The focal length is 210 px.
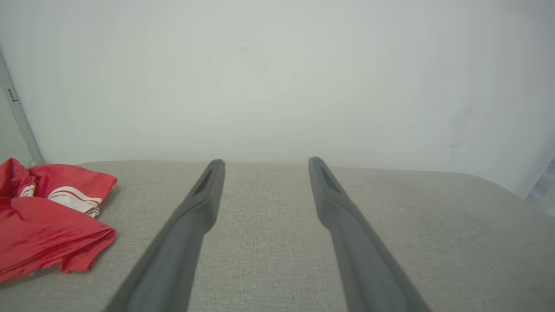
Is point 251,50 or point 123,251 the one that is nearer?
point 123,251

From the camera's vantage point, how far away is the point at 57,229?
0.230 m

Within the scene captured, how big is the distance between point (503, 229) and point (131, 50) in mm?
898

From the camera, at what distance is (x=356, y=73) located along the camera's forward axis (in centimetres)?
60.7

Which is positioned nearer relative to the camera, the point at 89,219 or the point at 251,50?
the point at 89,219

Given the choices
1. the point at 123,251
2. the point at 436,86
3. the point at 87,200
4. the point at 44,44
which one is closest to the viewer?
the point at 123,251

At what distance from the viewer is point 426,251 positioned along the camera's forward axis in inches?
11.67

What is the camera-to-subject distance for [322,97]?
2.057ft

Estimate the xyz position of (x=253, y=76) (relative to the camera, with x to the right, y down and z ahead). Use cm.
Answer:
(-6.2, -20.4, 58.8)

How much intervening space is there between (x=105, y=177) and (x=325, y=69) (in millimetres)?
564

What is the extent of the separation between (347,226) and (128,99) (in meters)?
0.702

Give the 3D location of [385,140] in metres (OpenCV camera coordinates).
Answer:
(0.366, -0.032, 0.704)

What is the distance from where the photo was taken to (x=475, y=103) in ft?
2.225

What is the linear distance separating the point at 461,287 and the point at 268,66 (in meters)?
0.579

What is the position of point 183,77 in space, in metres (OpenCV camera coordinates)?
(-0.253, -0.199, 0.574)

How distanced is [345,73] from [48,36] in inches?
31.12

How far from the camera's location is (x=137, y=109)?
60.1 cm

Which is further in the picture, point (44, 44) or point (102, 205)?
point (44, 44)

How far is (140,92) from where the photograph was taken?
58.1cm

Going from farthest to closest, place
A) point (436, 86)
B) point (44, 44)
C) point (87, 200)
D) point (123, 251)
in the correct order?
point (436, 86) > point (44, 44) > point (87, 200) > point (123, 251)

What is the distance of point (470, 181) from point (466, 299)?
420 mm

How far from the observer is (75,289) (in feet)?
0.695

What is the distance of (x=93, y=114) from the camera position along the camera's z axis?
1.961ft
